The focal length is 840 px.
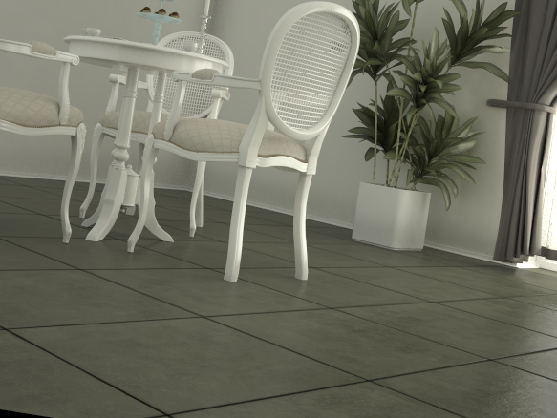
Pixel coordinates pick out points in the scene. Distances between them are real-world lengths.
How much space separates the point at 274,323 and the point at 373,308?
0.59m

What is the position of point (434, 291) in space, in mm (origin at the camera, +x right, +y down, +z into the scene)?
(650, 340, 3610)

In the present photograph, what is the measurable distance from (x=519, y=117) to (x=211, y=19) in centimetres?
308

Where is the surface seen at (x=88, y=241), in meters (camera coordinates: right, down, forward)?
(-0.77, 0.13, 3.47)

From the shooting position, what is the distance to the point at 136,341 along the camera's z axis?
2066 mm

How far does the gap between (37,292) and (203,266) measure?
0.97m

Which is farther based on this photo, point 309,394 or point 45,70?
point 45,70

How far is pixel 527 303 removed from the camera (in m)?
3.68

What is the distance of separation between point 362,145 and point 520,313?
2634 mm

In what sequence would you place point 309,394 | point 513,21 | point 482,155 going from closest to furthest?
1. point 309,394
2. point 513,21
3. point 482,155

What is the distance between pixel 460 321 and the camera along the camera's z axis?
3.02m

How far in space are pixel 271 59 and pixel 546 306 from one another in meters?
1.65

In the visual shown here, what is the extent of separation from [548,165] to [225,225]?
191 centimetres

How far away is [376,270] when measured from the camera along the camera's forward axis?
398cm

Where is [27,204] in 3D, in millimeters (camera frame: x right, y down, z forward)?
(-1300, -23, 4385)

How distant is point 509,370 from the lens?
238cm

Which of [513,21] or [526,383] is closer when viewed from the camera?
[526,383]

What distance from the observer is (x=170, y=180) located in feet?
22.8

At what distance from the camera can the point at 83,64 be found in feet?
20.1

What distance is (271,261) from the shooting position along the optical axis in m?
3.72

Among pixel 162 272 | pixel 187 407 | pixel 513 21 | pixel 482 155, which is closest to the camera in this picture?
pixel 187 407

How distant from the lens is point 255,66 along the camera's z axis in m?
6.60

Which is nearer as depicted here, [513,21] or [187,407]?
[187,407]
